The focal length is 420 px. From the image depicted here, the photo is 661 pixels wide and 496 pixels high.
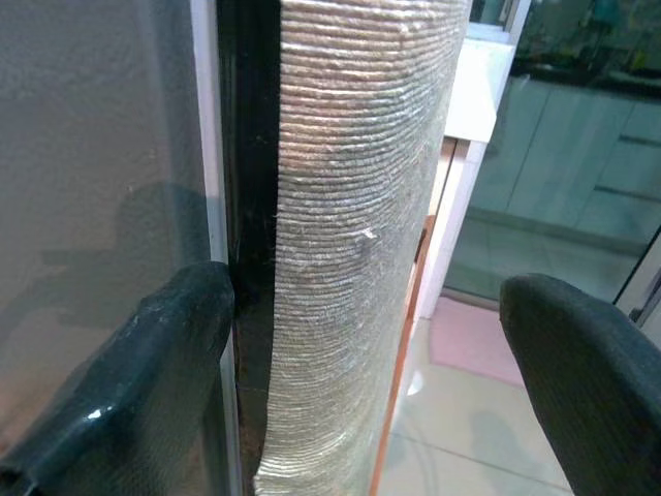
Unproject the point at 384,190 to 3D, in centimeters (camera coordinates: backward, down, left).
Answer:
(-9.5, -1.3, -1.1)

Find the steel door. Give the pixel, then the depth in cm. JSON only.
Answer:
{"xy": [92, 186], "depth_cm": 10.4}

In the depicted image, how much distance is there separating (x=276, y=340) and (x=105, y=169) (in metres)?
0.059

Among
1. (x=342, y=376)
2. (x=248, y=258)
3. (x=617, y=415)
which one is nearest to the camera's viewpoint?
(x=617, y=415)

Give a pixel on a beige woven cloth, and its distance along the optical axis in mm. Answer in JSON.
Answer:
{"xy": [352, 227], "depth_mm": 95}

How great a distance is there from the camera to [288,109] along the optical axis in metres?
0.071

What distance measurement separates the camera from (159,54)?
0.263 ft

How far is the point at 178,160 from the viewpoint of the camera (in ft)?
0.311

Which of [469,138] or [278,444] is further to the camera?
[469,138]

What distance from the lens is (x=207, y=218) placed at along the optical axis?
0.103 meters

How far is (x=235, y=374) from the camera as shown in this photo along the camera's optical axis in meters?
0.106

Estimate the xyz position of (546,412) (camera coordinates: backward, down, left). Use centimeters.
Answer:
(-8.2, 3.2, -4.1)

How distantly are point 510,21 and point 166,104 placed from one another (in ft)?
3.670

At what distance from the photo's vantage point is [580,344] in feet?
0.237

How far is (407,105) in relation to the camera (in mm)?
85

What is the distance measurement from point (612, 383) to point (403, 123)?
0.059m

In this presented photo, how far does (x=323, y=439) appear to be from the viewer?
0.139 metres

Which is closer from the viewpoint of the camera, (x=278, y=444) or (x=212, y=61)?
(x=212, y=61)

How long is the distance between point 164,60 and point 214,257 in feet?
0.157
